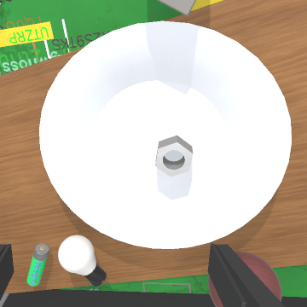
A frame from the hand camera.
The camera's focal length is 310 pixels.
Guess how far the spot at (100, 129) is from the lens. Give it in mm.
Depth: 238 millimetres.
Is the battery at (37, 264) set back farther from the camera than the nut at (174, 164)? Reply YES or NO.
YES.
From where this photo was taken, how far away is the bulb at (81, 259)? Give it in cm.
I'd estimate 26.6 centimetres.
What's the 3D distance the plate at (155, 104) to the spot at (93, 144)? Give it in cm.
They're about 6.0 centimetres apart.
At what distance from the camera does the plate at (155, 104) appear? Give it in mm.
It's about 227 millimetres away.
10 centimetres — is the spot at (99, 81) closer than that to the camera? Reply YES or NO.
NO.
